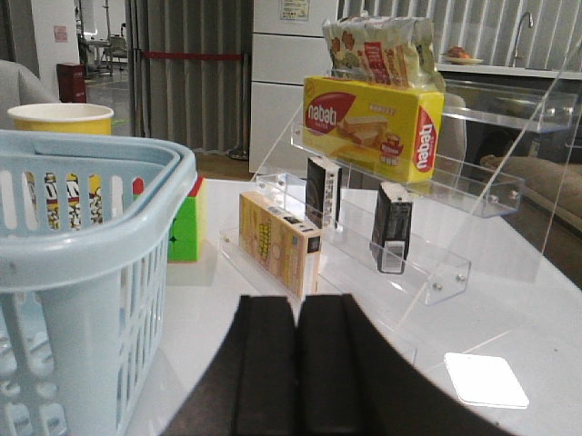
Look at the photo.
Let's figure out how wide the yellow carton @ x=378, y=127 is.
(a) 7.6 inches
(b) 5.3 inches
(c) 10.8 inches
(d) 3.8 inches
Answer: (d) 3.8 inches
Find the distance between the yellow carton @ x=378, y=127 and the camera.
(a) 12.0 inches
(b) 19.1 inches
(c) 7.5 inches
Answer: (b) 19.1 inches
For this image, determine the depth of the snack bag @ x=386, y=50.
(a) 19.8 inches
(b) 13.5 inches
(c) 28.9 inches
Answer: (a) 19.8 inches
